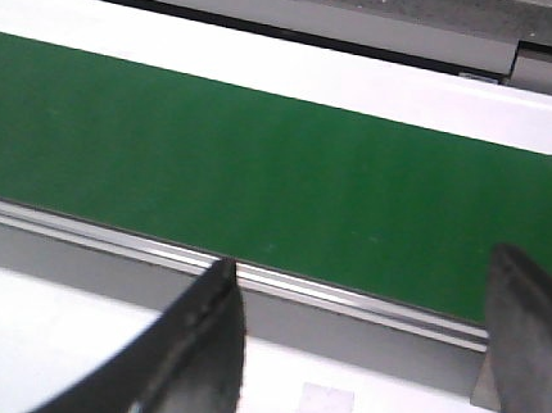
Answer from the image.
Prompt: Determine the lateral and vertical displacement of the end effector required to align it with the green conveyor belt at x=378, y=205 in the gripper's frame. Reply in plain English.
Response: Move 0.3 in to the right and 4.4 in down.

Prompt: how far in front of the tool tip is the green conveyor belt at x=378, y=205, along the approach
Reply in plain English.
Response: About 9.8 in, forward only.

